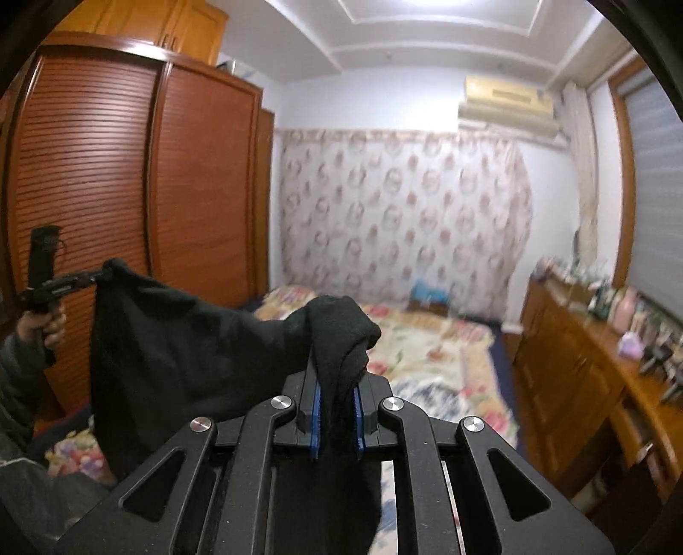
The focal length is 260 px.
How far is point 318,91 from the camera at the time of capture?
6.602 feet

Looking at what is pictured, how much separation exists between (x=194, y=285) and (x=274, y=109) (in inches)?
78.13

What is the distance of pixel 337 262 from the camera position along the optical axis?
7.786ft

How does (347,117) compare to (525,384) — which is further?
(347,117)

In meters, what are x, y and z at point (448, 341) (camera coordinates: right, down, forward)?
(0.602, 0.307, 1.277)

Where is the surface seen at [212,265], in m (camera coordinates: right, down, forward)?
(-0.647, -0.097, 1.303)

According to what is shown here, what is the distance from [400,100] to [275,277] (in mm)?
2095

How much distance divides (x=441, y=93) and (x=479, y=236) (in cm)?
124.8

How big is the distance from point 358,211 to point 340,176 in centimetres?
34.7

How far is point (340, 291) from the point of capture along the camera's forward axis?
2429mm

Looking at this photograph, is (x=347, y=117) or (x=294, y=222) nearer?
(x=347, y=117)

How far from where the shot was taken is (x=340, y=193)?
2194mm

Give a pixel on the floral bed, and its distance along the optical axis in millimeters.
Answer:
(436,354), 1165 millimeters

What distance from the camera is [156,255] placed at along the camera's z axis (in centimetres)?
95.0

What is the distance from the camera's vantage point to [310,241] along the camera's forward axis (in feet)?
7.943

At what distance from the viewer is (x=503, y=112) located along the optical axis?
4.454 feet

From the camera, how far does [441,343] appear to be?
125.5 cm

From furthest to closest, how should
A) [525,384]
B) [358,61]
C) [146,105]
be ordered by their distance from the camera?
[358,61], [525,384], [146,105]
